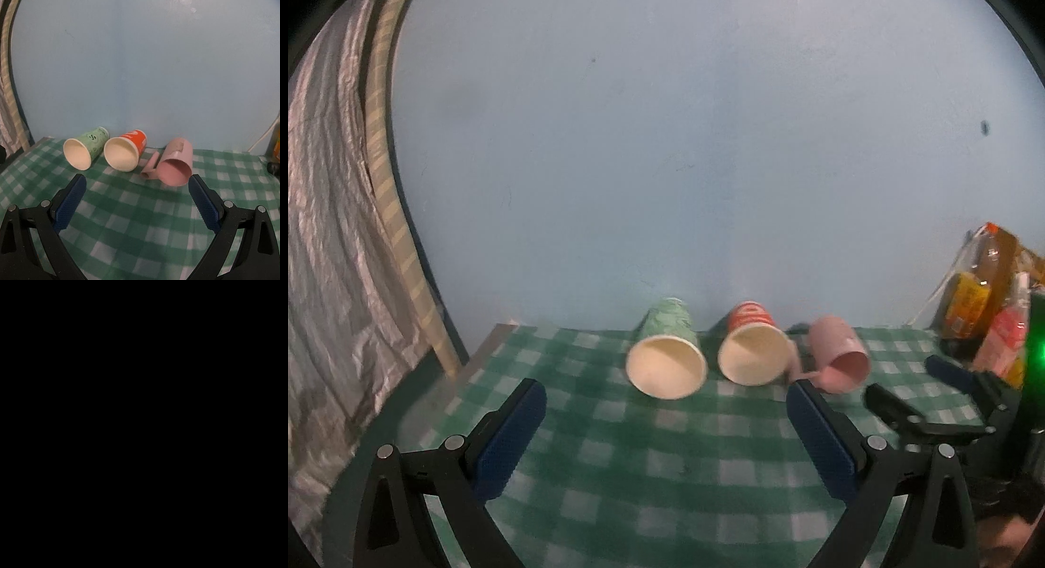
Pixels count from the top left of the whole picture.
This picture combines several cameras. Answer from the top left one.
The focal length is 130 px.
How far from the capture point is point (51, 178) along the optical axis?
276mm

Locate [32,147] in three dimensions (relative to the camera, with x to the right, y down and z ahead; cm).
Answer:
(-41.5, 2.9, 40.1)

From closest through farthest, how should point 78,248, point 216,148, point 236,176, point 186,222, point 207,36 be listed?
point 78,248
point 186,222
point 207,36
point 236,176
point 216,148

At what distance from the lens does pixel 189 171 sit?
0.259 meters

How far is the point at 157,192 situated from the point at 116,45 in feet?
1.186

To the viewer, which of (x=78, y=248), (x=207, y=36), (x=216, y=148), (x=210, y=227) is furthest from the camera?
(x=216, y=148)

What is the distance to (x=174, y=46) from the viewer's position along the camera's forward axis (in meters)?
0.256

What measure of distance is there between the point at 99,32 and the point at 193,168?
43.8 cm

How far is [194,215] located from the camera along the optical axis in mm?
202

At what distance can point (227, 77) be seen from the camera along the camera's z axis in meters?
0.261

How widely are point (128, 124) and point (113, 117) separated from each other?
4.9 cm

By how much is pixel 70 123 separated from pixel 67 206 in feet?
1.370

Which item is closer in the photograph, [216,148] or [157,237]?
[157,237]

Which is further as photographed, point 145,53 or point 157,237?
point 145,53

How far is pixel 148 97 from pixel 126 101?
6.1cm

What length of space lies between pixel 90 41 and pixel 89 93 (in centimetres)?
15.7

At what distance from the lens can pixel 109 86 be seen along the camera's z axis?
0.339 m

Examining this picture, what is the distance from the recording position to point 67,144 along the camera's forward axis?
0.986ft

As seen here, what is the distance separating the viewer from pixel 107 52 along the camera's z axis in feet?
0.962

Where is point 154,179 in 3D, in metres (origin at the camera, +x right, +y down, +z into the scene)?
(0.033, 0.087, 0.290)

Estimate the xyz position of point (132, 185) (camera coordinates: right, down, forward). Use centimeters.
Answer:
(-1.6, 9.7, 27.6)

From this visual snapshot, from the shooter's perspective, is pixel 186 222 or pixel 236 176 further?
pixel 236 176

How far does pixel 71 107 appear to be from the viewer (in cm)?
39.4
